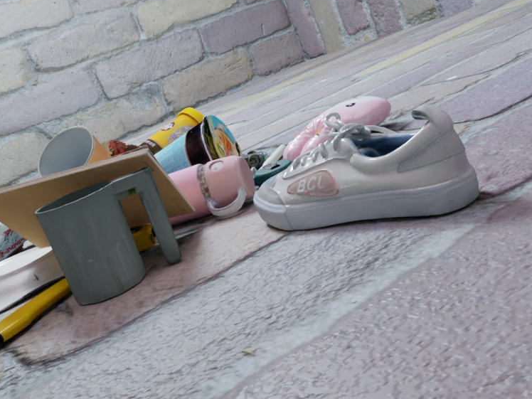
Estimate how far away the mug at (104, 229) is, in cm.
66.2
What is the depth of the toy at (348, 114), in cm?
92.9
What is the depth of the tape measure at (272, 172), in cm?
85.3
